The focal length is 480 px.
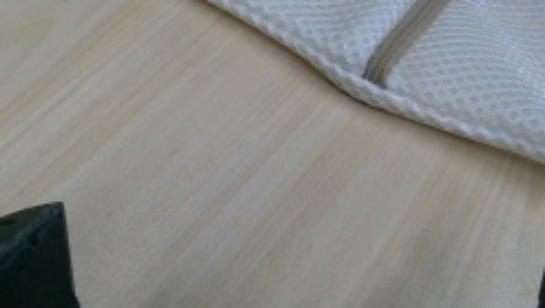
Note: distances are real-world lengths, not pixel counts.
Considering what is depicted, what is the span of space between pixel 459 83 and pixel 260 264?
9.6 centimetres

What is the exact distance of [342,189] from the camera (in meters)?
0.140

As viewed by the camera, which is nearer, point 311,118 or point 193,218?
point 193,218

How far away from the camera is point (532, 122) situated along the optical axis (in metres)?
0.161

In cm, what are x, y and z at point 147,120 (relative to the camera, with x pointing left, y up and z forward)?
(3.8, 1.0, 14.6)

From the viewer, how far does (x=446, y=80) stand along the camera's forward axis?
0.168m

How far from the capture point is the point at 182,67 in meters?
0.159

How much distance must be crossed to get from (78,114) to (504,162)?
0.132 m

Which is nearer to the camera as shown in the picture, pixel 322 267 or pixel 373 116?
pixel 322 267

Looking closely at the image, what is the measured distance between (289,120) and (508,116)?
7.4cm

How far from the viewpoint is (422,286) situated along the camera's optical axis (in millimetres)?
126

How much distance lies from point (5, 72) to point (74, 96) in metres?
0.024

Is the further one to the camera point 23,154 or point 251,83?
point 251,83

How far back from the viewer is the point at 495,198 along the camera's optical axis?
14.4cm

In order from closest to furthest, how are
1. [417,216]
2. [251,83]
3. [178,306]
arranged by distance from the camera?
[178,306] → [417,216] → [251,83]

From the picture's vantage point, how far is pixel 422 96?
0.161m

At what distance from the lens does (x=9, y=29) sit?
15.9cm

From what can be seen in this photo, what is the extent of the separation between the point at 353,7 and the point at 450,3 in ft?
0.130

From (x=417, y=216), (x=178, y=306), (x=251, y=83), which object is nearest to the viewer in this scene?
(x=178, y=306)

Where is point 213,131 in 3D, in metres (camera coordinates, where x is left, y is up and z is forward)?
(0.018, 0.006, 0.146)

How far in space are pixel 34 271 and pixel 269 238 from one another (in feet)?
0.218

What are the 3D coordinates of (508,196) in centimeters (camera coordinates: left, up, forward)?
(-7.1, -1.3, 14.5)

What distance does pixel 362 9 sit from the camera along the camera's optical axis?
18.4 centimetres
